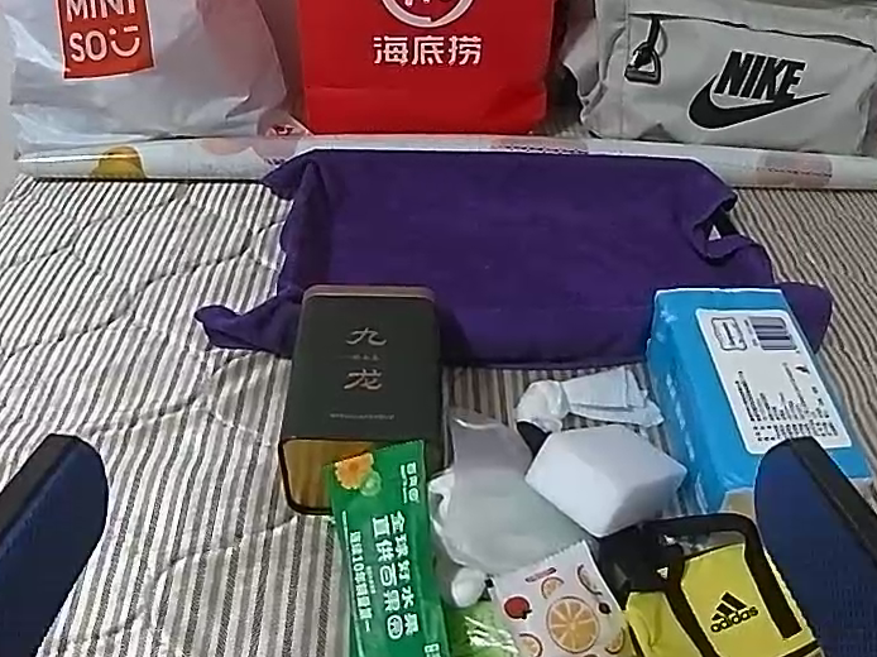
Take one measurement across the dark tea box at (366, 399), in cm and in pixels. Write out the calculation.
Real size ≈ 7.8 cm
Edge pixels: (286, 399), (441, 399)
Size in pixels = 441 - 286 = 155 px
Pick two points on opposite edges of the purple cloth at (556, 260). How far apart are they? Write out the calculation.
Real size ≈ 35.0 cm
Edge pixels: (282, 249), (772, 269)
Size in pixels = √((772 - 282)² + (269 - 249)²) = 490 px
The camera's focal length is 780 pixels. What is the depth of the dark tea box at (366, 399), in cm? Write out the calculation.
Depth = focal length · real size / size in pixels = 780 · 7.8 / 155 = 39.3 cm
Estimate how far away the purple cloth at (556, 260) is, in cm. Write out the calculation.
Depth = focal length · real size / size in pixels = 780 · 35.0 / 490 = 55.7 cm
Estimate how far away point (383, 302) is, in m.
0.444
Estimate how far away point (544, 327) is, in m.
0.474
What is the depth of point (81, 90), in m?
0.618
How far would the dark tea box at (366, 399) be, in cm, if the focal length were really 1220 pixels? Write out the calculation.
Depth = focal length · real size / size in pixels = 1220 · 7.8 / 155 = 61.4 cm
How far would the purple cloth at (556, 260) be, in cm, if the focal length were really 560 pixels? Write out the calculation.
Depth = focal length · real size / size in pixels = 560 · 35.0 / 490 = 40.0 cm
